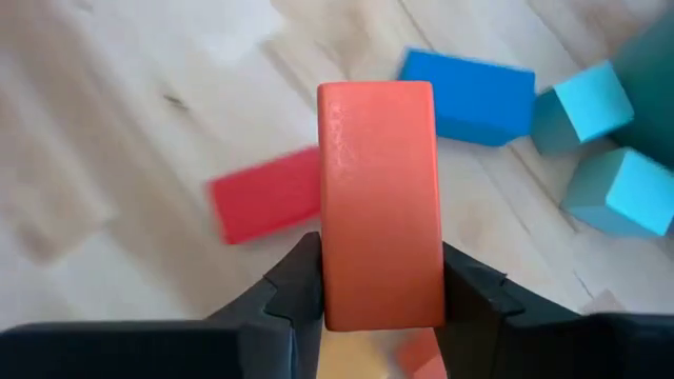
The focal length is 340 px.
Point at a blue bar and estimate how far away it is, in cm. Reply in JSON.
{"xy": [479, 100], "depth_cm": 15.3}
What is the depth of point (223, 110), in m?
0.182
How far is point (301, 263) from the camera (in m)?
0.082
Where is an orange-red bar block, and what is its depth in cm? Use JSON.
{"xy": [380, 200], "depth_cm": 8.5}
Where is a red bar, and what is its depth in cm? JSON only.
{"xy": [258, 205], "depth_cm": 15.1}
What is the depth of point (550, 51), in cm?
18.8
